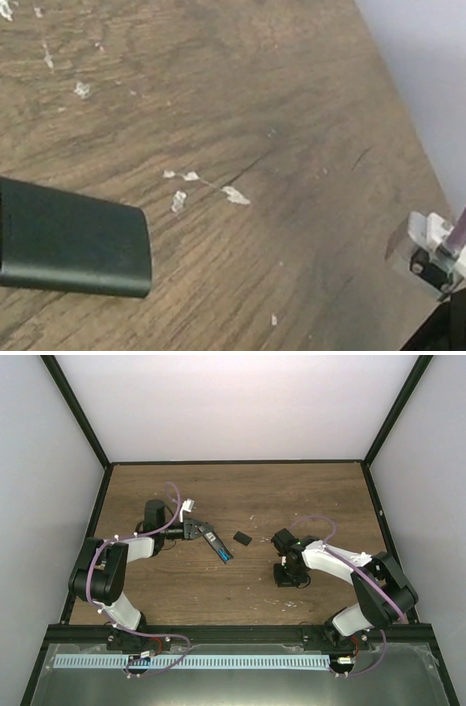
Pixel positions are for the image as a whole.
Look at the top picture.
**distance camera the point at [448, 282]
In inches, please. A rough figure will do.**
12 in

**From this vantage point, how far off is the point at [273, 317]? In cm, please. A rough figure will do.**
33 cm

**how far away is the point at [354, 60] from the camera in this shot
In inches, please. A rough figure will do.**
24 in

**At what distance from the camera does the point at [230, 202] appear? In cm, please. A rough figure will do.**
34 cm

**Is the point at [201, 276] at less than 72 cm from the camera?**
yes

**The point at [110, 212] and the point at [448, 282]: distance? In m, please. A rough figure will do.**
0.17 m

